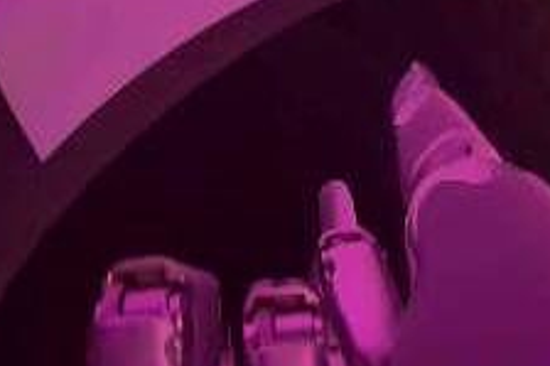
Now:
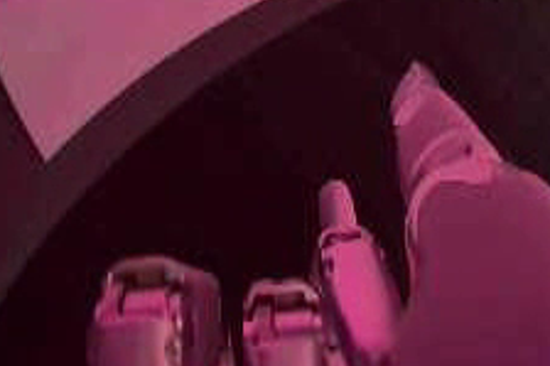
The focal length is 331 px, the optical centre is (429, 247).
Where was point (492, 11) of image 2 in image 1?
[491, 10]
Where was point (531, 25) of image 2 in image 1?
[530, 25]
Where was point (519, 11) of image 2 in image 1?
[518, 10]
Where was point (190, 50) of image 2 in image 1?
[187, 50]
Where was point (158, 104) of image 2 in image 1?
[155, 104]
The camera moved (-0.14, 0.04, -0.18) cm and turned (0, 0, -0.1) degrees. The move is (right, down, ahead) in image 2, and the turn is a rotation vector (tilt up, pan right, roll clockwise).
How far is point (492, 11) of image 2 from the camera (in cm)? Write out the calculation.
Match in image 1: (491, 10)
Lens distortion: too large to triangulate
Depth by eye: about 126.1 cm
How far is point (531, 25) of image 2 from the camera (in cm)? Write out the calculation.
Match in image 1: (530, 25)
Lens distortion: too large to triangulate
Depth by eye: about 143.3 cm
